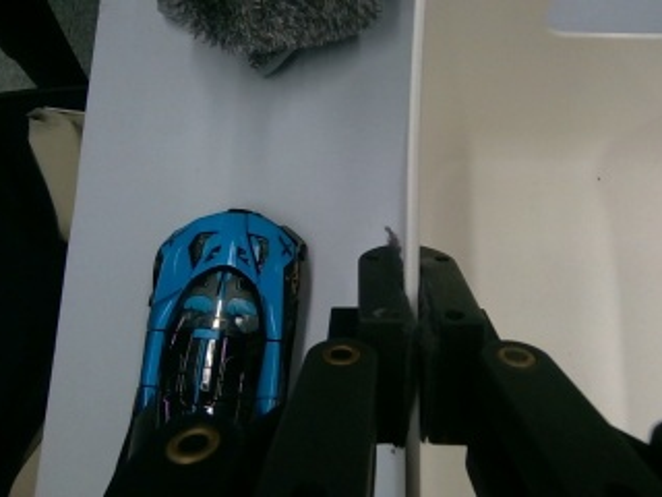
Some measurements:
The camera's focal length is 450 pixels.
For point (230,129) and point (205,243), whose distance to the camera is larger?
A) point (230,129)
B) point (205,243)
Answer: A
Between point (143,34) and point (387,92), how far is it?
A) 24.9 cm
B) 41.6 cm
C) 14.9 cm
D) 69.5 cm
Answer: C
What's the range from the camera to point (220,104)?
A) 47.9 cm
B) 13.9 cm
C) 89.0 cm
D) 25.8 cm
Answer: D
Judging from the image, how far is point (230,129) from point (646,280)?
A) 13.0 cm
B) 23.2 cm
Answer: B
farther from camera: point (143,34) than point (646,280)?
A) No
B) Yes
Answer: B
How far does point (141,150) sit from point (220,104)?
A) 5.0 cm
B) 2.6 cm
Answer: A
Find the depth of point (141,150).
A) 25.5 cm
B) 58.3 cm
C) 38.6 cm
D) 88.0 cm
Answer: A
